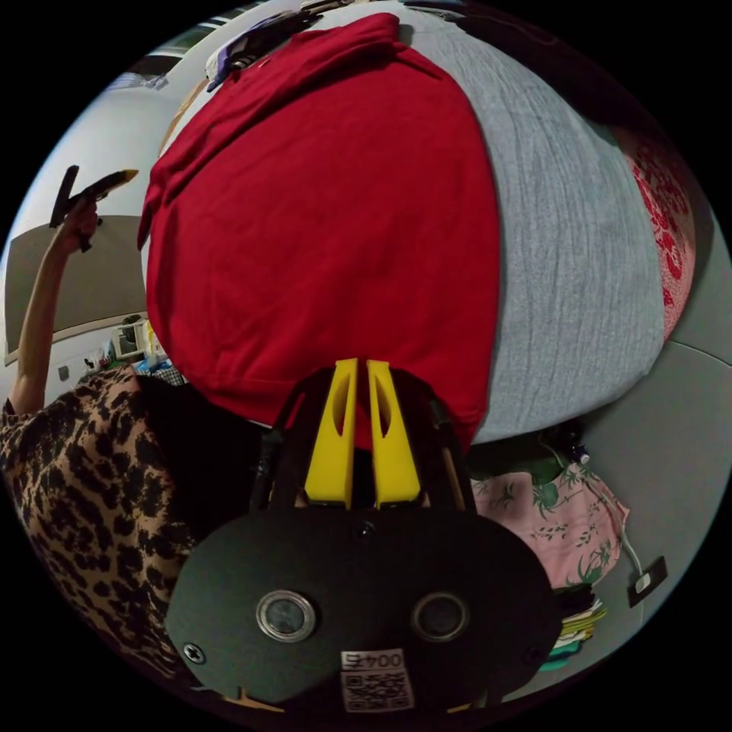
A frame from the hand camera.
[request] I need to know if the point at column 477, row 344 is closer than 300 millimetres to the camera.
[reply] Yep
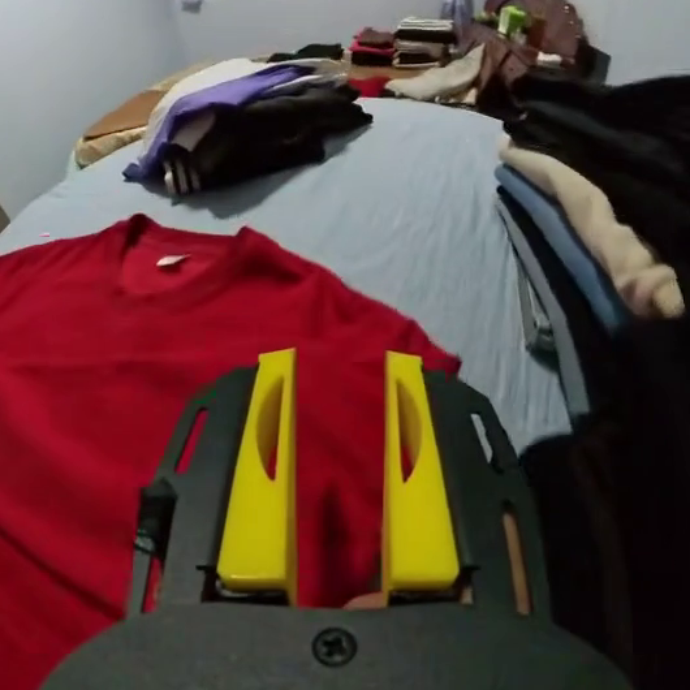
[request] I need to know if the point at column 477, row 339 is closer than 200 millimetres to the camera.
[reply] Nope
